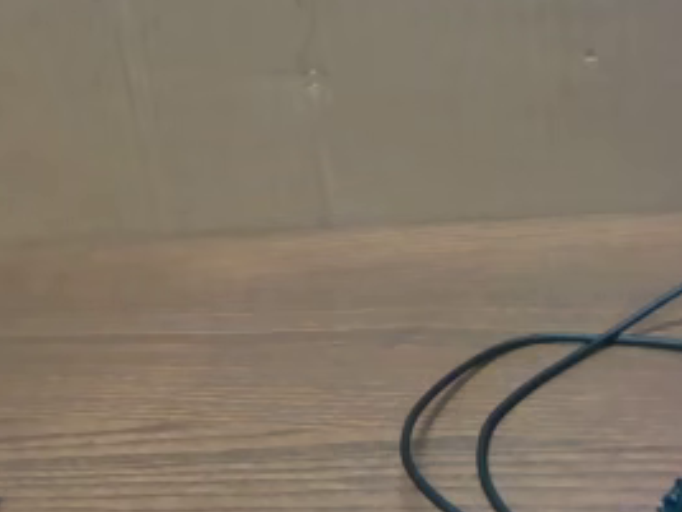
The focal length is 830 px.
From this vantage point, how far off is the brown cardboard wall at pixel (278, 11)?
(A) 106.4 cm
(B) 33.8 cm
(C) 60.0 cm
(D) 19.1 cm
(C)
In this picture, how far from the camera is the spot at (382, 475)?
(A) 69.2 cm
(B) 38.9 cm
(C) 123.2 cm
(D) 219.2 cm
(B)
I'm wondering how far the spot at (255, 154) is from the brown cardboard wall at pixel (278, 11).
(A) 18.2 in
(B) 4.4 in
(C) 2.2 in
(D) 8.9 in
(B)
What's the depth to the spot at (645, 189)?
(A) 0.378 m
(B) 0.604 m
(B)
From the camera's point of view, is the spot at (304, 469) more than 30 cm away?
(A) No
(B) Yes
(B)
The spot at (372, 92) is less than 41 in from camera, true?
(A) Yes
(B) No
(A)
